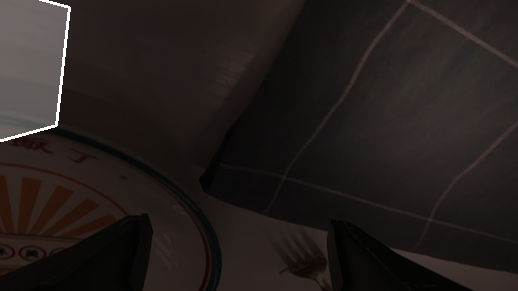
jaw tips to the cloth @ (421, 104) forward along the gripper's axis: 6 cm
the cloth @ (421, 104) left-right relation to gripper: right
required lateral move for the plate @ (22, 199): left
